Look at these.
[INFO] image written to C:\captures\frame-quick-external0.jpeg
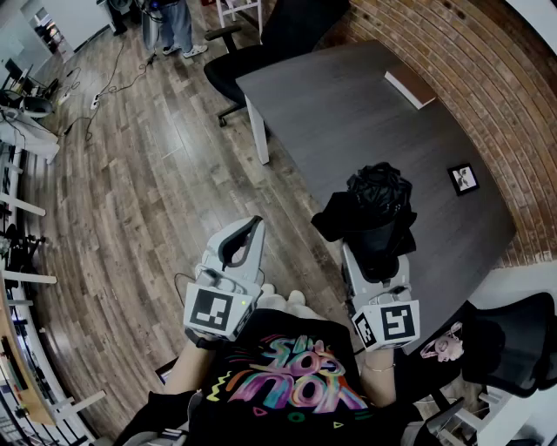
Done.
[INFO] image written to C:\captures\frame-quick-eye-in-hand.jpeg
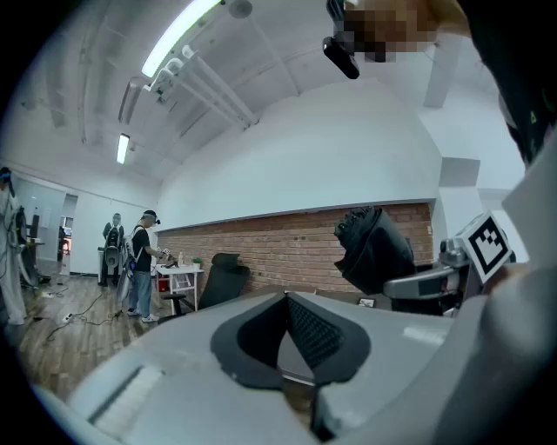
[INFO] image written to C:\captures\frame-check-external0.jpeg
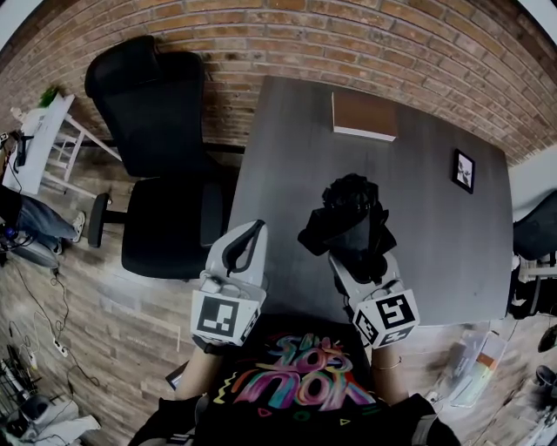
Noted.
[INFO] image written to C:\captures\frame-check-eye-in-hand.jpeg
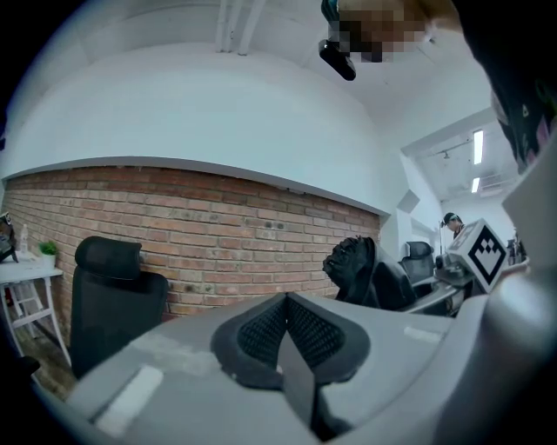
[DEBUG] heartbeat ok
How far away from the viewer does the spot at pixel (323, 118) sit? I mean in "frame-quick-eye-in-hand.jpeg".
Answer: 1055 mm
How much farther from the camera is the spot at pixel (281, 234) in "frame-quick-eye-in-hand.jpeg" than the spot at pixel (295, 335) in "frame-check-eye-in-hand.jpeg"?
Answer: 1146 mm
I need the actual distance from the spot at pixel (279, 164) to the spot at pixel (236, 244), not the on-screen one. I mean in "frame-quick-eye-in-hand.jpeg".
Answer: 1002 mm
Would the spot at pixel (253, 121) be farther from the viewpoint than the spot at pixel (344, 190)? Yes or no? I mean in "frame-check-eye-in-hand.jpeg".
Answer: no
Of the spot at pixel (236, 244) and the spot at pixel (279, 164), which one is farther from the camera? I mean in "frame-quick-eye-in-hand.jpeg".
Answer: the spot at pixel (236, 244)
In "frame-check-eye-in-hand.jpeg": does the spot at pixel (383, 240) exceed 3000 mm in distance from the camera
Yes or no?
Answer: no
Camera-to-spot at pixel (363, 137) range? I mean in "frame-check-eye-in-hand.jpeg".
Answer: 981 mm
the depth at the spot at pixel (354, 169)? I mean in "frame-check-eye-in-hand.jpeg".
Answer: 839 mm
